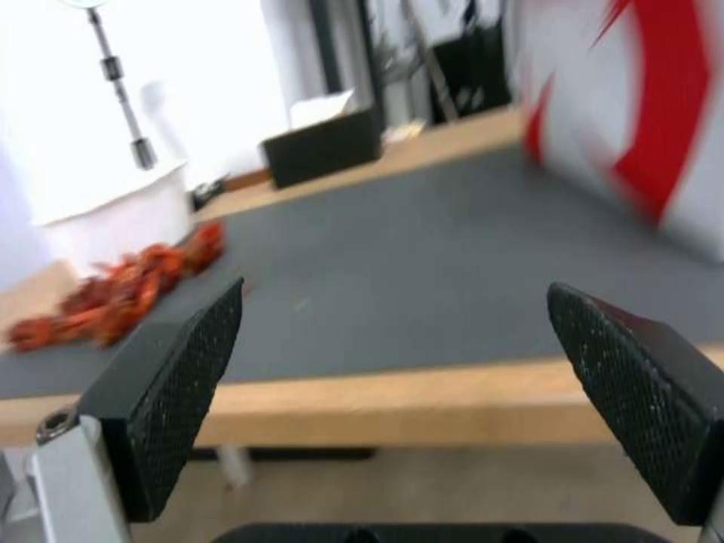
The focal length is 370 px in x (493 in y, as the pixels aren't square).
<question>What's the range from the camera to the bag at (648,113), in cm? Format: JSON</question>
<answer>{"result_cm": 24.8}</answer>
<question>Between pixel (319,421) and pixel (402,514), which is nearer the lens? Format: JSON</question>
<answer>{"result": "pixel (319,421)"}</answer>
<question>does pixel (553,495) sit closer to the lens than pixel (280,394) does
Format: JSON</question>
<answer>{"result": false}</answer>
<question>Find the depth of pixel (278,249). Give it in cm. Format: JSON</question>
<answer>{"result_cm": 46.5}</answer>
